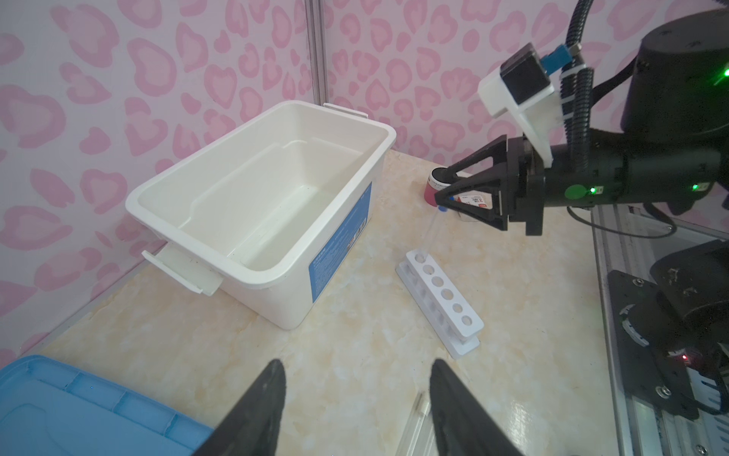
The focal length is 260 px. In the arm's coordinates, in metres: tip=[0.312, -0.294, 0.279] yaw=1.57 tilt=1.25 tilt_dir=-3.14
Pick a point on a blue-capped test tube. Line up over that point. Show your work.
Blue-capped test tube: at (429, 233)
Going straight down, the gripper lands: below the picture
Offset right in the picture ≈ 0.155 m
Offset up in the picture ≈ 0.317 m
Picture right, in the arm's axes = (cos(yaw), sin(yaw)) = (cos(1.57), sin(1.57)) = (0.001, 1.000)
Picture up, in the arm's axes = (-sin(yaw), cos(yaw)) = (-1.000, 0.001)
Move = offset right × picture right + offset up × picture up = 0.155 × (0.001, 1.000) + 0.317 × (-1.000, 0.001) = (-0.317, 0.155) m
New position = tip + move = (0.312, -0.294) + (-0.317, 0.155) = (-0.005, -0.139) m
Distance to move = √((-0.317)² + 0.155²) = 0.353 m
Lined up before the move (within 0.02 m)? 0.353 ≥ 0.02, so no
